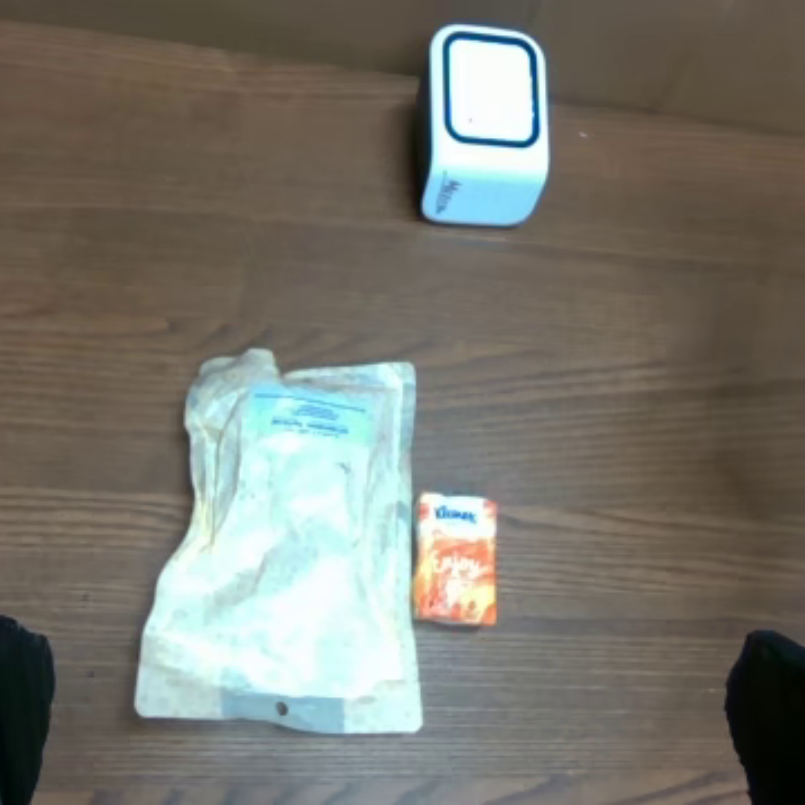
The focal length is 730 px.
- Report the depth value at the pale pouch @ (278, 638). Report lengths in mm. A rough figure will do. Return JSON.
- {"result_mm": 402}
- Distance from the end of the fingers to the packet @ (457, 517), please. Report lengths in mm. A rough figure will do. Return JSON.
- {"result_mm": 353}
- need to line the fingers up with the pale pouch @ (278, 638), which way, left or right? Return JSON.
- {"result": "left"}
